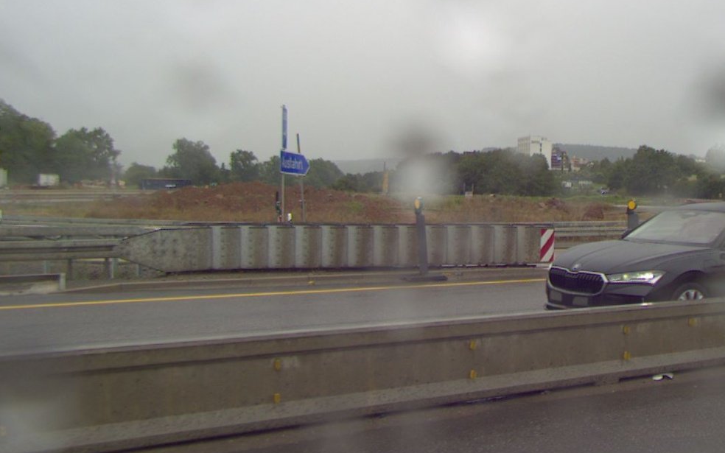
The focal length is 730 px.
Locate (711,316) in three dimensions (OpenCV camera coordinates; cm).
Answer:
(322, 80, 637)

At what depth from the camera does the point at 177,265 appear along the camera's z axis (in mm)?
14173

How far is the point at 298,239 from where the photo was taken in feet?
47.0

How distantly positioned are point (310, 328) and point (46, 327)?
21.8ft

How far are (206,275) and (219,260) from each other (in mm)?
1683

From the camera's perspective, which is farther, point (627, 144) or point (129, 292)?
point (627, 144)

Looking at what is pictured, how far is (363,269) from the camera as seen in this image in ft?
44.0

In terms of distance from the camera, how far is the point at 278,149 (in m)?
16.5

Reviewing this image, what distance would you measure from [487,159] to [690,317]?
31.3 ft

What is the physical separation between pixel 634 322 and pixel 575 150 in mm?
9678

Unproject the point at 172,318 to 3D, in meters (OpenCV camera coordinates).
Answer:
(-2.16, 1.02, 8.88)

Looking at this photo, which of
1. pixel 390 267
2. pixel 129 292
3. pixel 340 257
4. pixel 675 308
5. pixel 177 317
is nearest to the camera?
pixel 675 308

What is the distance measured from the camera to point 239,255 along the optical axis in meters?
14.2

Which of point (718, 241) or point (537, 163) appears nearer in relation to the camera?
point (718, 241)

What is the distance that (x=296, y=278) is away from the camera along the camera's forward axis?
1274 cm

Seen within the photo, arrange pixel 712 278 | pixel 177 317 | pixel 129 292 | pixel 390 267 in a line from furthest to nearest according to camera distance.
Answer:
pixel 390 267, pixel 129 292, pixel 177 317, pixel 712 278

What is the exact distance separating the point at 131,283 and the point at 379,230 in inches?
187

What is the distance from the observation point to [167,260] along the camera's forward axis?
45.3 feet

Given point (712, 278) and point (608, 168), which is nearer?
point (712, 278)

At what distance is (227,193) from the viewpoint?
255ft

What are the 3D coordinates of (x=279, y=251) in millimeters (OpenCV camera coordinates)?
(-1549, 451, 14347)

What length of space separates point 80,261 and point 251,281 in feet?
14.2

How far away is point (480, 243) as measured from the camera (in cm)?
1494
